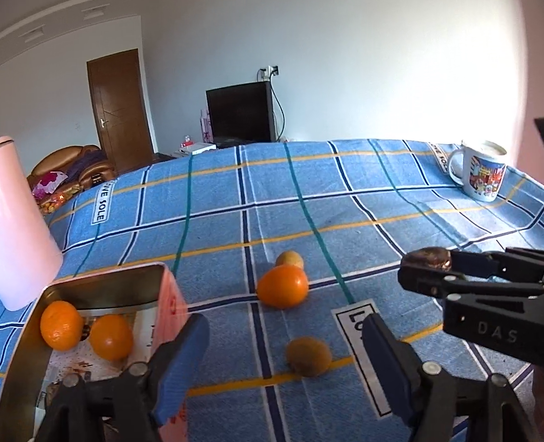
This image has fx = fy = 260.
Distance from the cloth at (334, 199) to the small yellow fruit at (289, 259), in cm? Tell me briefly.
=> Roughly 16.4 cm in a straight line.
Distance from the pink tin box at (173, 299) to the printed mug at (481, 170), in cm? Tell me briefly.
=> Roughly 47.1 cm in a straight line.
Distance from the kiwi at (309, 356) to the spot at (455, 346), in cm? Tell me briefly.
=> Roughly 11.8 cm in a straight line.
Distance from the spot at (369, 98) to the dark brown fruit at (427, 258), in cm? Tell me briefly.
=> Roughly 126.9 cm in a straight line.
